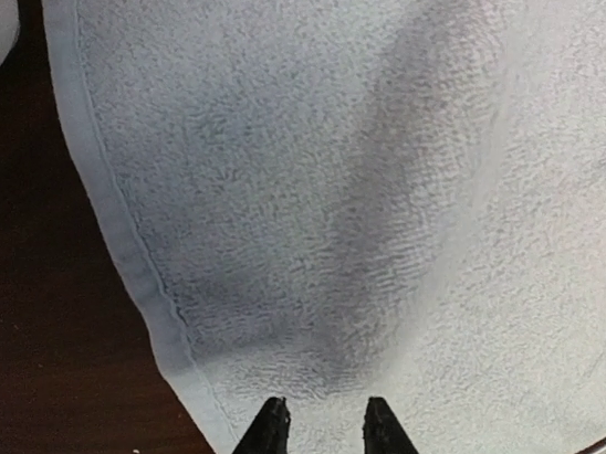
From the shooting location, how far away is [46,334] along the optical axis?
122 mm

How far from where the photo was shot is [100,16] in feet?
0.28

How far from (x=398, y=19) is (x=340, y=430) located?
14.8 centimetres

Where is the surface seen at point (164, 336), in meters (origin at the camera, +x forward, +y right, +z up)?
(0.120, -0.049, -0.038)

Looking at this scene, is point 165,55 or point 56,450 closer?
point 165,55

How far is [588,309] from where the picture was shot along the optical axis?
0.12 m

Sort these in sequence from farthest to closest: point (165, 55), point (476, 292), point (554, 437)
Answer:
point (554, 437) > point (476, 292) > point (165, 55)

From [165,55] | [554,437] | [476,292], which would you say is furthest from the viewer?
[554,437]

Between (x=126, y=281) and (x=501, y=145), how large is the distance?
0.13 metres

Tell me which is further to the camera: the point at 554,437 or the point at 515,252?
the point at 554,437

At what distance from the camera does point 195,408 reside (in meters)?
0.13

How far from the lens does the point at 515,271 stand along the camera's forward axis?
112 millimetres

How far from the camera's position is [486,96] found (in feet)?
0.31

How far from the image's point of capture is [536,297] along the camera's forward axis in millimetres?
116

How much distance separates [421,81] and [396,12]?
21mm

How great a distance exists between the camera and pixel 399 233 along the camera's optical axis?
108 millimetres

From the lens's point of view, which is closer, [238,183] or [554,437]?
[238,183]

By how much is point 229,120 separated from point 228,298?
2.15 inches

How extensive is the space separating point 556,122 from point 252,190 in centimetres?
9.8

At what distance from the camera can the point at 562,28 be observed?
0.282 feet

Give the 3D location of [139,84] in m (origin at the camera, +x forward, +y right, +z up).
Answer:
(0.094, -0.047, 0.040)

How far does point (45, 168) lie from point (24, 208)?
0.061ft

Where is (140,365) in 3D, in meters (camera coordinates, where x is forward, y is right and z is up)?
(0.125, -0.062, -0.052)
